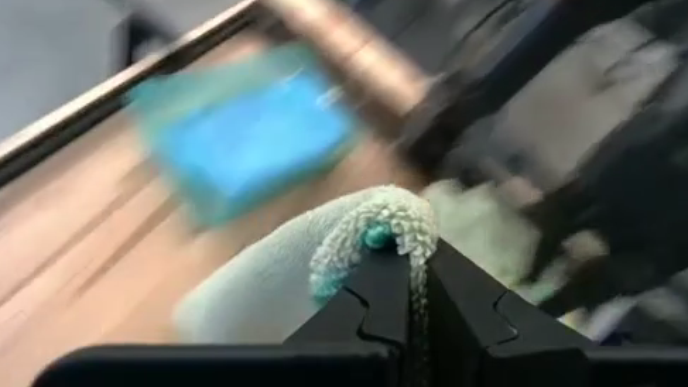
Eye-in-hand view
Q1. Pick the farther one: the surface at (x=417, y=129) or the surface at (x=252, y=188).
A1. The farther one is the surface at (x=417, y=129).

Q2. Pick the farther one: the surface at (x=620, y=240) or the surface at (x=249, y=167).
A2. The farther one is the surface at (x=249, y=167).

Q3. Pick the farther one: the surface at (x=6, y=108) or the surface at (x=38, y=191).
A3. The farther one is the surface at (x=6, y=108).

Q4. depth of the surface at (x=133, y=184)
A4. 564 mm or so.

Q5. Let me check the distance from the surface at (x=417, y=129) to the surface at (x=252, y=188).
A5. That's roughly 316 mm.

